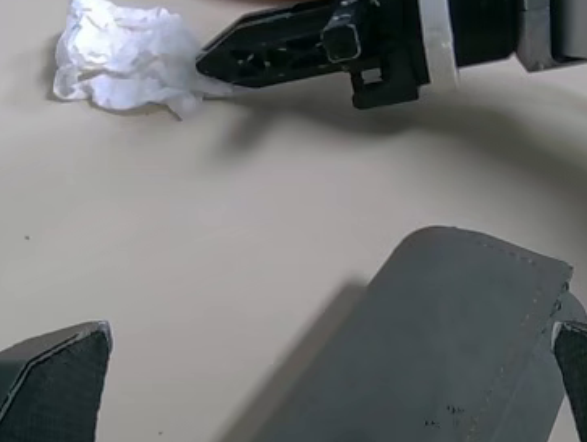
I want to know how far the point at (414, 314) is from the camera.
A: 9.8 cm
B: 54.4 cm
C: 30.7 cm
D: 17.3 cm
D: 17.3 cm
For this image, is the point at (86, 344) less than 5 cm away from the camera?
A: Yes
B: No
B: No
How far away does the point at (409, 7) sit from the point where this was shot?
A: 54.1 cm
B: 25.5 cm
B: 25.5 cm
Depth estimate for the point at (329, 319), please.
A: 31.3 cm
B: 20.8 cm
B: 20.8 cm
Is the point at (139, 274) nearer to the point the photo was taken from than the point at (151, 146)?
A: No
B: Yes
B: Yes
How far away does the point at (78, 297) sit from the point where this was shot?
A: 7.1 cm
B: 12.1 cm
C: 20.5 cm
C: 20.5 cm
